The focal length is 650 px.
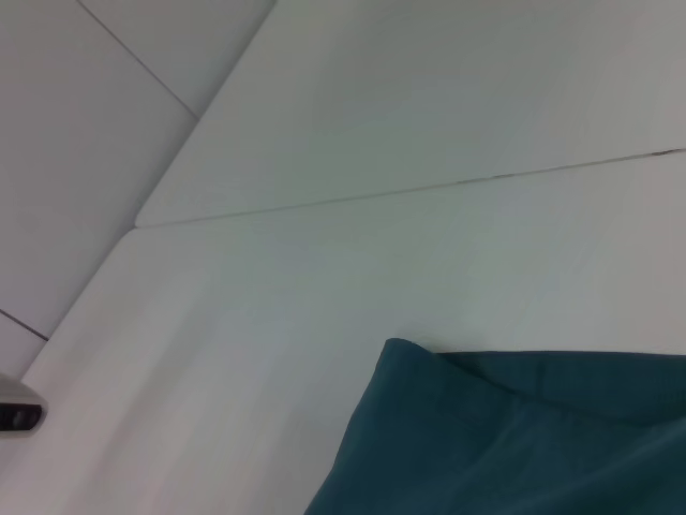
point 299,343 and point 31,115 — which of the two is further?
point 31,115

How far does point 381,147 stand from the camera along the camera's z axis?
0.599m

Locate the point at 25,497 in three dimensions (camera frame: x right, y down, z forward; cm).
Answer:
(-30.6, 22.4, 61.9)

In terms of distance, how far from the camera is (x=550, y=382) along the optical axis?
1.115 feet

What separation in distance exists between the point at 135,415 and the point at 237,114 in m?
0.463

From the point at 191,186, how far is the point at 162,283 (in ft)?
0.571

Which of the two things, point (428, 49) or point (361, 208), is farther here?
point (428, 49)

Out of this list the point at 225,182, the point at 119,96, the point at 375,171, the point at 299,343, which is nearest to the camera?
the point at 299,343

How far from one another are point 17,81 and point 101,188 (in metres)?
0.163

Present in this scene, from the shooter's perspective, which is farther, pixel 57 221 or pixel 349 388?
pixel 57 221

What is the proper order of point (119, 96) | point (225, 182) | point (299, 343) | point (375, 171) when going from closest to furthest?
point (299, 343) → point (375, 171) → point (225, 182) → point (119, 96)

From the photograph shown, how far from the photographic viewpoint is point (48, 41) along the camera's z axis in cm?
83.4

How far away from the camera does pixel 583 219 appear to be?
0.397 metres

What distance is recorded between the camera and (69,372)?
2.395ft

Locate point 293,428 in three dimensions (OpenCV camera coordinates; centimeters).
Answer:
(-3.8, 11.4, 44.3)

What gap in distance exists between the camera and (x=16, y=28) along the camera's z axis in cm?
80.6

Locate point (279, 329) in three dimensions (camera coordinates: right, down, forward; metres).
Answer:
(-0.057, 0.056, 0.523)

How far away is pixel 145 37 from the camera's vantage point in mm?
929

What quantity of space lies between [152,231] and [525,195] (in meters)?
0.538

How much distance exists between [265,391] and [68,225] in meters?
0.497

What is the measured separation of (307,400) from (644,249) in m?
0.236

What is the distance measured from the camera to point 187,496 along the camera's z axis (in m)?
0.469

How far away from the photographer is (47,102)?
0.834m
